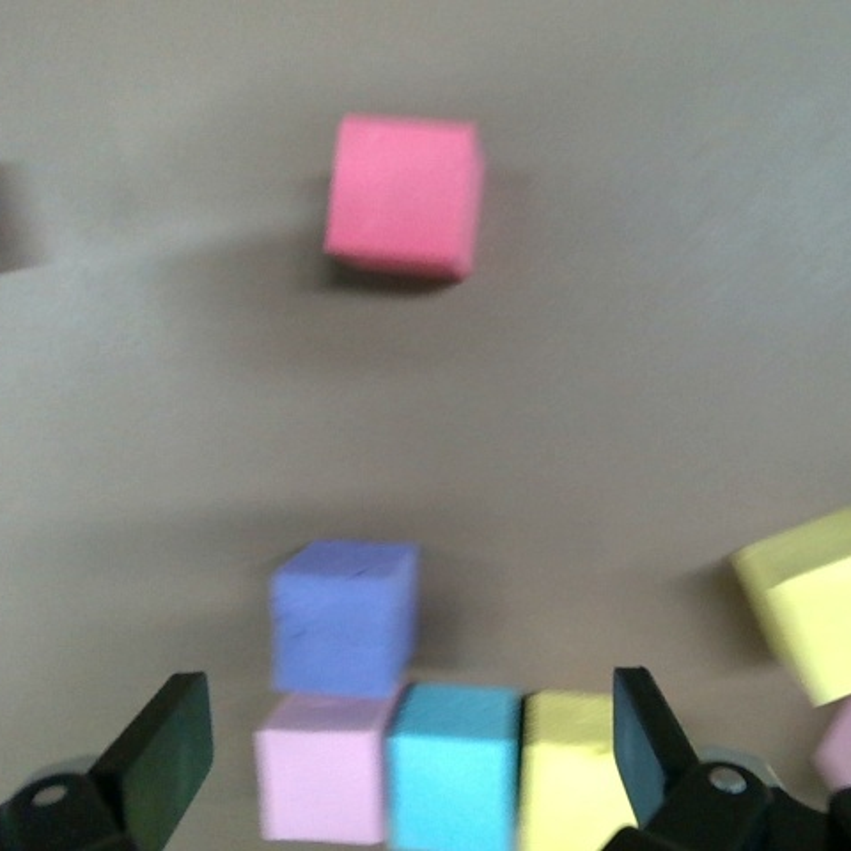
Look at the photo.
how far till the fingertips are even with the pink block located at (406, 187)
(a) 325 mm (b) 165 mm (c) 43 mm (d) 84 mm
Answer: b
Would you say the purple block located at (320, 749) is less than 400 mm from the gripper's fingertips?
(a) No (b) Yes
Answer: b
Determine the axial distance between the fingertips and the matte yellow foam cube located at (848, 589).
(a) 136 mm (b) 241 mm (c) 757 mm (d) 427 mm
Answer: a
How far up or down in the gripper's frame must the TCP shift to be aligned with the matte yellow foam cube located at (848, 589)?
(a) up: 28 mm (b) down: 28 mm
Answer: b
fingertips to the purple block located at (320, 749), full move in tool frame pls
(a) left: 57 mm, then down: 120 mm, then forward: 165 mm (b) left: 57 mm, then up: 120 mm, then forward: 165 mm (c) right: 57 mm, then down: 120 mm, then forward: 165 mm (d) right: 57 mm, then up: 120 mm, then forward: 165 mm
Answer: a
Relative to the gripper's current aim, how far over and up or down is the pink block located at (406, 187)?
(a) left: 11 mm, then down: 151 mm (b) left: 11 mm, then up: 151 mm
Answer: b
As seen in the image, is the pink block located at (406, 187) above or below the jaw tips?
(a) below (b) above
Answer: b
